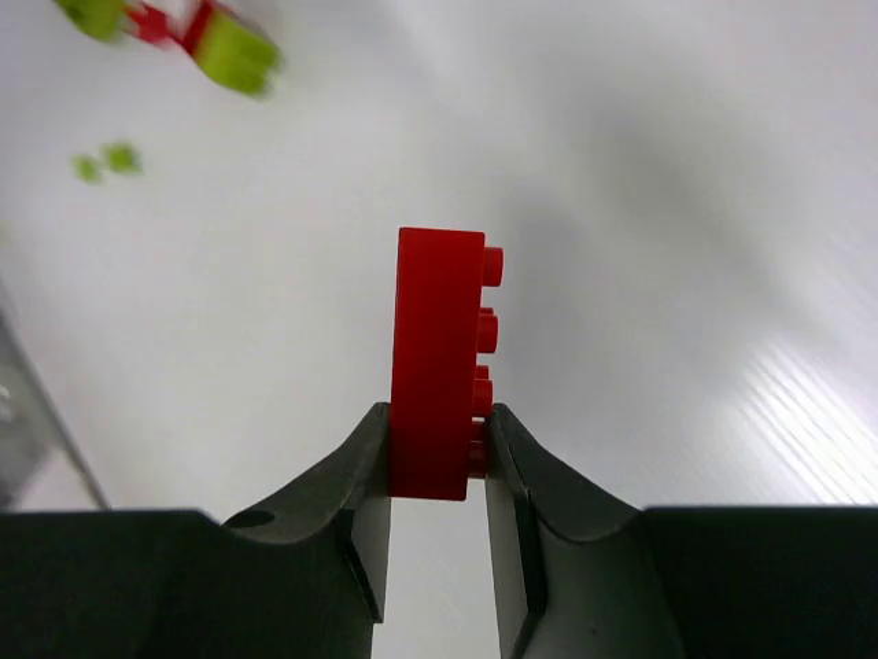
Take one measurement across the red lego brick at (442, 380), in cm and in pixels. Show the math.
Physical size ~ 6.6 cm
Edges: (435, 498), (452, 231)
Size in the image = sqrt((452 - 435)**2 + (498 - 231)**2) = 268 px
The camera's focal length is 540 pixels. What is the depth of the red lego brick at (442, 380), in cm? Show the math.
Distance = focal length * physical size / size in the image = 540 * 6.6 / 268 = 13.3 cm
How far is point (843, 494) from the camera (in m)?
0.21
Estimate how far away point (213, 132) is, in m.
0.34
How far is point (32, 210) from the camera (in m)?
0.43
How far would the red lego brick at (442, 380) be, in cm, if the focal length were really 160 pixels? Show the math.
Distance = focal length * physical size / size in the image = 160 * 6.6 / 268 = 3.9 cm
